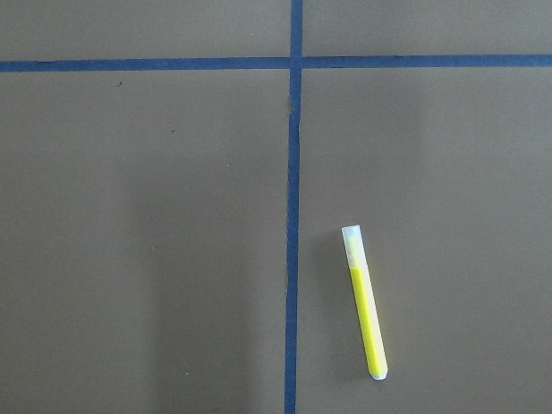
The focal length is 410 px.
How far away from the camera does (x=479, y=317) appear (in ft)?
1.155

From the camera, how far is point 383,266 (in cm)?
35.8

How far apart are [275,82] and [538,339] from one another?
316 millimetres

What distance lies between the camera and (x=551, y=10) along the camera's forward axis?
0.347 meters

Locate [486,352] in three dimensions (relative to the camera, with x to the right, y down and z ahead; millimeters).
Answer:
(180, 125, 352)

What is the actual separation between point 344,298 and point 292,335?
0.185 feet

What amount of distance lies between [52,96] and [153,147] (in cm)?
10.7

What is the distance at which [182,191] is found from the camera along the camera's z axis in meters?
0.371

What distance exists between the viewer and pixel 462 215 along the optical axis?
1.158 feet

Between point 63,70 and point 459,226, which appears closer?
point 459,226

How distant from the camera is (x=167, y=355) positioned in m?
0.372

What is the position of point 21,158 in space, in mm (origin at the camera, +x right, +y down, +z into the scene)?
(-235, -45, 382)

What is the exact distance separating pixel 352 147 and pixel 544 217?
173 mm

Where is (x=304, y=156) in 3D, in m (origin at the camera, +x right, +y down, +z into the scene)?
(0.025, -0.044, 0.363)

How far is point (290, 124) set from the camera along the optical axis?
0.364m

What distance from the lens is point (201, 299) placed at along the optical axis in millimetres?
370

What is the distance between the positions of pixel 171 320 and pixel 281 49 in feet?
0.853

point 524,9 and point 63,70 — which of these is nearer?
point 524,9

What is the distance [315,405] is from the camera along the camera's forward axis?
0.362 metres

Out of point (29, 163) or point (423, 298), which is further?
point (29, 163)
